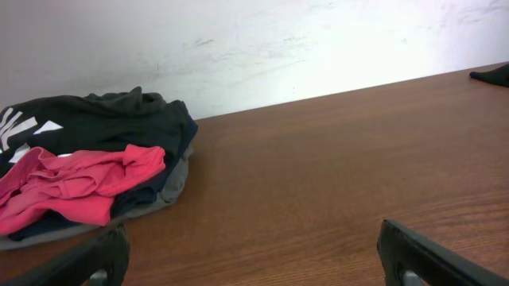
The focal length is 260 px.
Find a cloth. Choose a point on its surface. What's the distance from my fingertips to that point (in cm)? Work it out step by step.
Where the fingertips would meet: at (252, 235), depth ≈ 9.5 cm
Cloth: at (69, 185), depth ≈ 29.6 cm
Ahead = object depth − fingertip depth = 29.6 − 9.5 = 20.1 cm
Right of the fingertips ≈ -21.4 cm
Down from the fingertips ≈ 1.4 cm
Distance = √(ahead² + right² + down²) = √(20.1² + (-21.4)² + 1.4²) = 29.4 cm
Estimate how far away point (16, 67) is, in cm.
52.7
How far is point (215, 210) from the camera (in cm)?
35.5
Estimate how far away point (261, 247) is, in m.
0.291
